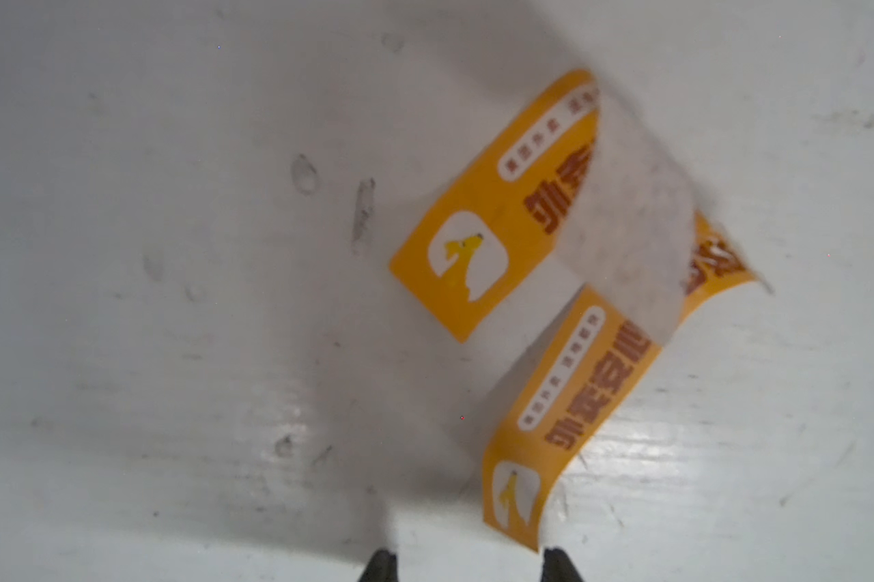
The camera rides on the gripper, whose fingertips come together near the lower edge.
The orange peeled label at pixel (507, 223) is located 3 in from the end effector's fingertips.
